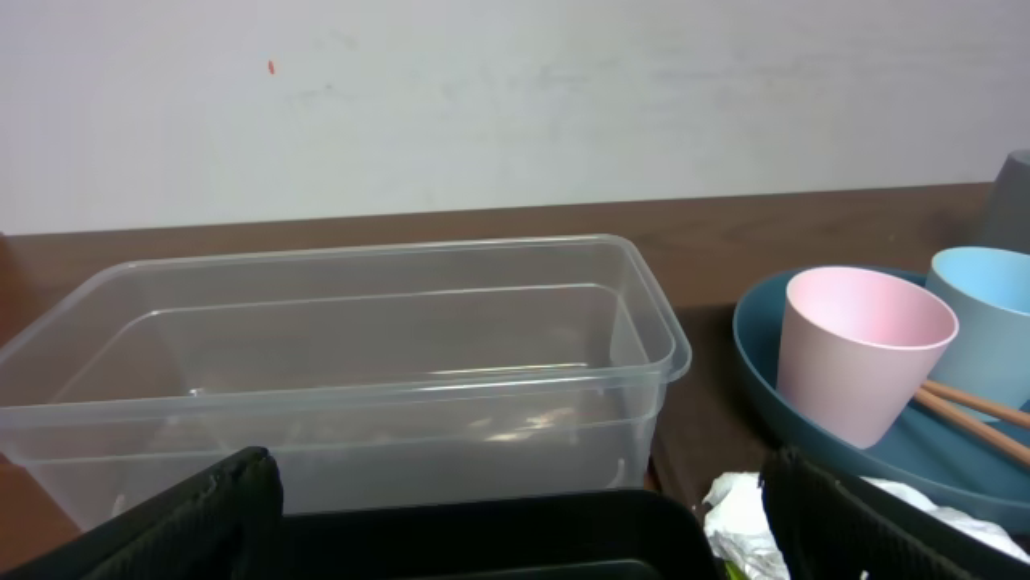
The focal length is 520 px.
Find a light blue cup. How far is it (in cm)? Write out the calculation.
Pixel: (977, 276)
Endpoints: (977, 247), (977, 395)
Size in pixels = 395 − 247 = 148 px
Real size ≈ 8.8 cm
Distance from the camera = focal length × real size ÷ size in pixels = 520 × 8.8 ÷ 148 = 30.9 cm
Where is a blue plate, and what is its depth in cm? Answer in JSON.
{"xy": [924, 456], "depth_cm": 28.7}
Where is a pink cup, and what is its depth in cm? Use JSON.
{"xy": [871, 329], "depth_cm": 29.3}
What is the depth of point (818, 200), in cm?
60.6
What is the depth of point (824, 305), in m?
0.298
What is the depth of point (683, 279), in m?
0.467
